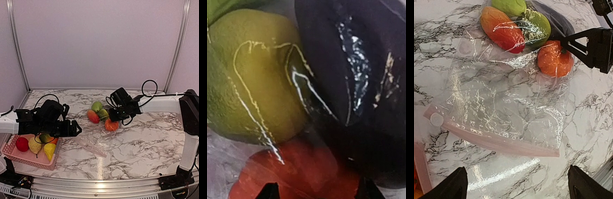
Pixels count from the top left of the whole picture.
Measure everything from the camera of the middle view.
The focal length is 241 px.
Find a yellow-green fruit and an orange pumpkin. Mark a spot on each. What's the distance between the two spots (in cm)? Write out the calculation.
Yellow-green fruit: pixel (245, 76), depth ≈ 9.4 cm
Orange pumpkin: pixel (297, 177), depth ≈ 10.4 cm
Difference in the image plane ≈ 5.1 cm
Depth difference = 10.4 - 9.4 = 1.0 cm
Straight-line distance = √(difference in the image plane² + depth difference²) = √(5.1² + 1.0²) = 5.2 cm
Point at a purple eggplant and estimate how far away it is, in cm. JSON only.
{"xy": [388, 86], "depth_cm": 8.7}
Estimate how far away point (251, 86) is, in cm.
9.4
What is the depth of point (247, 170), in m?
0.120
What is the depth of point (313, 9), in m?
0.098
